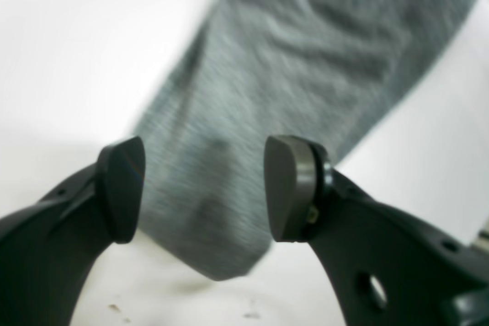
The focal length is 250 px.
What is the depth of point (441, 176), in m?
0.200
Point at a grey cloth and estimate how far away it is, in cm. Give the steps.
Position in the image: (300, 67)
Opposite edges: (204, 23), (348, 151)
Apparent size = sqrt((348 - 204)^2 + (151 - 23)^2) = 193 px
Actual size ≈ 15.8 cm
Depth = focal length * actual size / apparent size = 250 * 15.8 / 193 = 20.5 cm
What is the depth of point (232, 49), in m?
0.199
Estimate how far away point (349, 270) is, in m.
0.072
